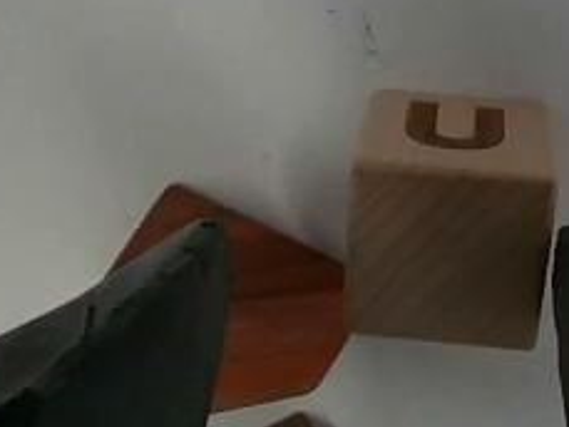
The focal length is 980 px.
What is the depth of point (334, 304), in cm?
17.5
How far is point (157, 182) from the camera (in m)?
0.17
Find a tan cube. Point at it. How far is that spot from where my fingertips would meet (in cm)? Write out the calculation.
Where the fingertips would meet: at (387, 245), depth ~ 14.9 cm
Tan cube: at (455, 172), depth ~ 13.5 cm
Forward = object depth - fingertip depth = 13.5 - 14.9 = -1.4 cm
Right of the fingertips ~ 1.0 cm
Down from the fingertips ~ -1.2 cm
Distance = sqrt(forward**2 + right**2 + down**2) = sqrt((-1.4)**2 + 1.0**2 + (-1.2)**2) = 2.1 cm
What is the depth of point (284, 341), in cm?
17.0
